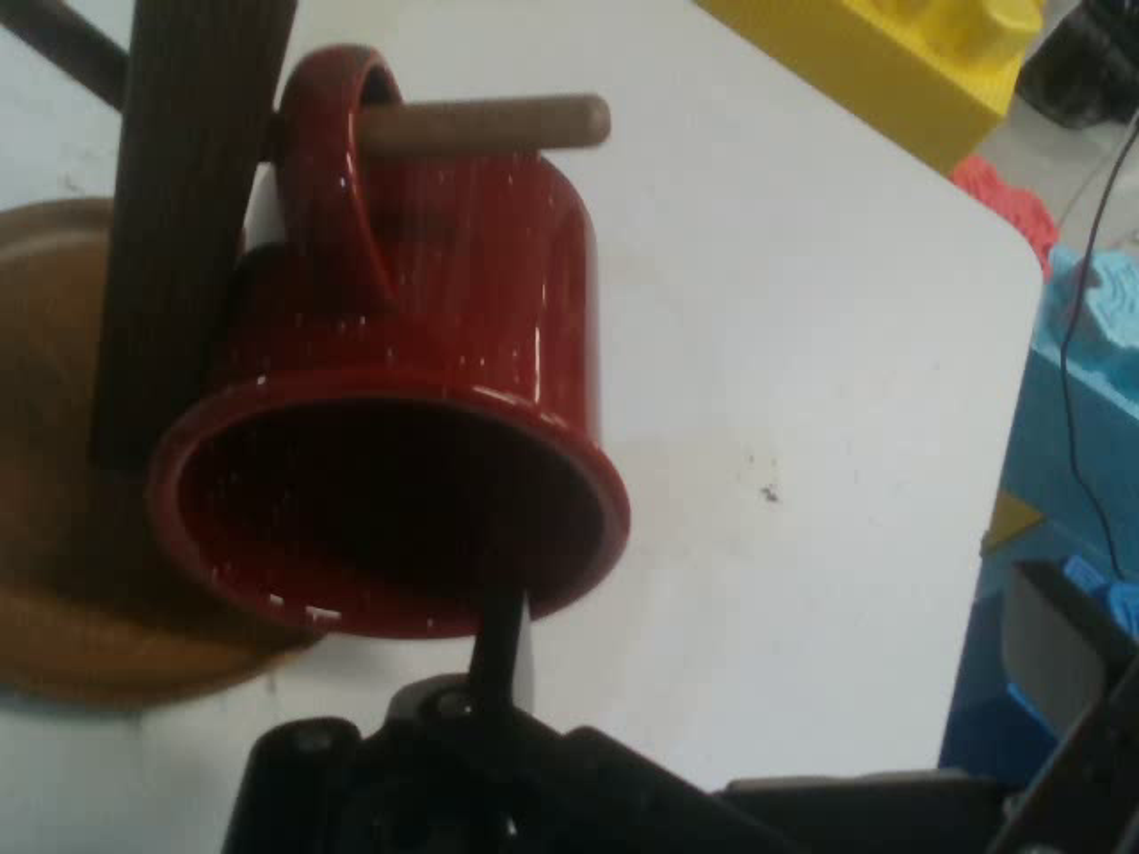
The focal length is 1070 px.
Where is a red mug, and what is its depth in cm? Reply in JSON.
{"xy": [385, 458], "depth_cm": 29.9}
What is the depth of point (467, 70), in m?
0.433
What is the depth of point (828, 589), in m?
0.374
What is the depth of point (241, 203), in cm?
20.6
